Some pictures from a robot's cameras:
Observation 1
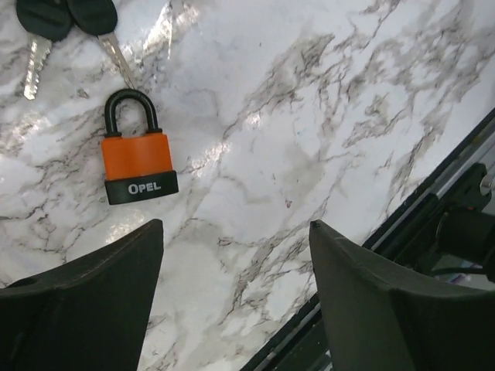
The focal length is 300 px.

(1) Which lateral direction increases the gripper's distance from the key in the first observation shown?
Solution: right
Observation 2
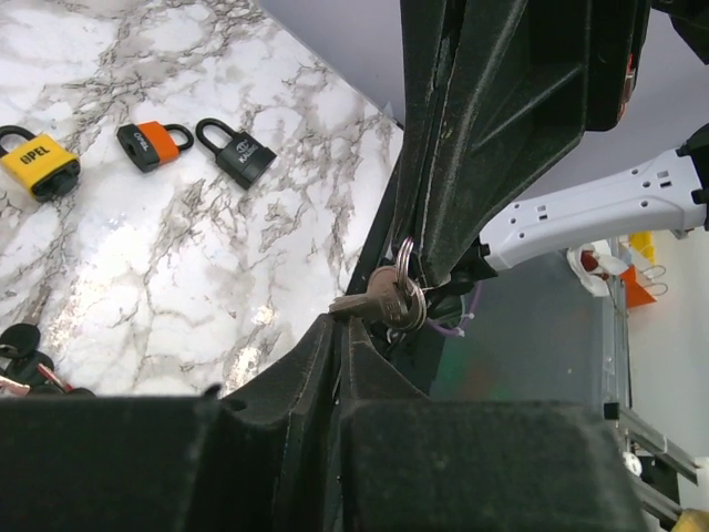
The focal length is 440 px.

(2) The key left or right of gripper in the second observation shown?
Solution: left
